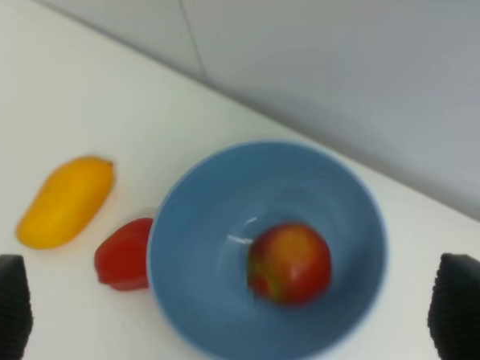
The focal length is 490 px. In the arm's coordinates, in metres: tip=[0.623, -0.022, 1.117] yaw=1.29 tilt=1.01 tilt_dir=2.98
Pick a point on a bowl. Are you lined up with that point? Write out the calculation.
Bowl: at (199, 216)
Going straight down, the gripper lands: below the image
Error right in the image ≈ -0.069 m
Error up in the image ≈ 0.186 m
Image right, in the arm's axes = (cos(yaw), sin(yaw)) = (cos(1.29), sin(1.29)) = (0.277, 0.961)
Image up, in the arm's axes = (-sin(yaw), cos(yaw)) = (-0.961, 0.277)
Move = error right × image right + error up × image up = -0.069 × (0.277, 0.961) + 0.186 × (-0.961, 0.277) = (-0.198, -0.015) m
Target = tip + move = (0.623, -0.022) + (-0.198, -0.015) = (0.425, -0.037) m
Distance to move = √((-0.198)² + (-0.015)²) = 0.199 m
Lined up (within 0.02 m)? 0.199 ≥ 0.02, so no
